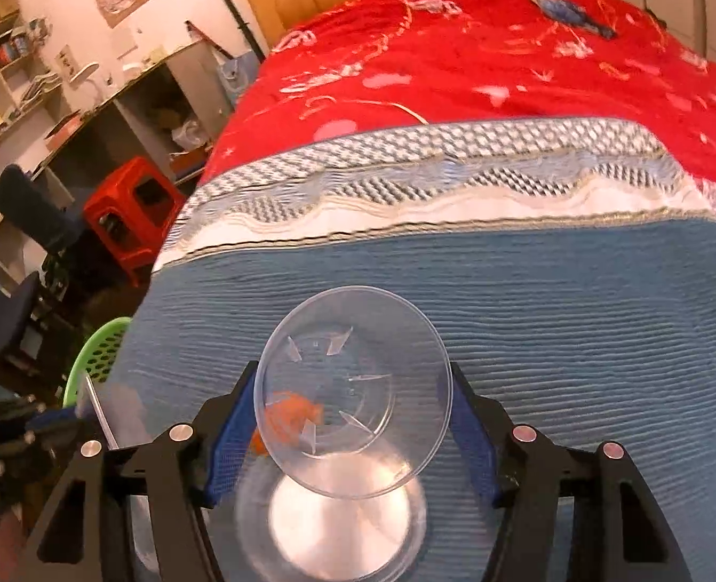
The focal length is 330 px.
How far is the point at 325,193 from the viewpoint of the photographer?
309 millimetres

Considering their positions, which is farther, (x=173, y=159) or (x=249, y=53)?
(x=173, y=159)

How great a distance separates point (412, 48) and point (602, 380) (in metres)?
0.776

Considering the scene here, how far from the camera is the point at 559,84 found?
34.3 centimetres

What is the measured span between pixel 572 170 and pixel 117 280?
72.91 inches

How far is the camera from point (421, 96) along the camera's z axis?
1.296 feet

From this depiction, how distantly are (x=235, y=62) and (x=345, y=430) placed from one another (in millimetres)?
1758

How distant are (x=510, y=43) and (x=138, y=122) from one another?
1597mm

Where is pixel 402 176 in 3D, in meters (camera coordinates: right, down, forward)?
(0.042, -0.108, 0.295)

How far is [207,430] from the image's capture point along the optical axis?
7.6 centimetres

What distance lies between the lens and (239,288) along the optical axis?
264 millimetres

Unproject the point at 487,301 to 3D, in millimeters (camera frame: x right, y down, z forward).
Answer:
(80, 7, 192)

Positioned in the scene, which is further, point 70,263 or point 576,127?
point 70,263

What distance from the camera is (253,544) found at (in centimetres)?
13.5

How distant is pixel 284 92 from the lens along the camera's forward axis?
0.606m

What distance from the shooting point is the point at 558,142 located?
0.869ft

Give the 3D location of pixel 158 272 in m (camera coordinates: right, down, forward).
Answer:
(-0.256, -0.023, 0.365)

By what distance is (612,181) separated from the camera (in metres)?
0.218

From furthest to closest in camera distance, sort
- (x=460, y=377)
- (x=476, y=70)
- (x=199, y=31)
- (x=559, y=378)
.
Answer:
1. (x=199, y=31)
2. (x=476, y=70)
3. (x=559, y=378)
4. (x=460, y=377)

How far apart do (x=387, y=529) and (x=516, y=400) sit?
0.092m

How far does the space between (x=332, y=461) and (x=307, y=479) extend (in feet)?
0.045

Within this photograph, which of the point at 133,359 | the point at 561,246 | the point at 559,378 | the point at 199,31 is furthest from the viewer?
the point at 199,31

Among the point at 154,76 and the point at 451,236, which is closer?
the point at 451,236
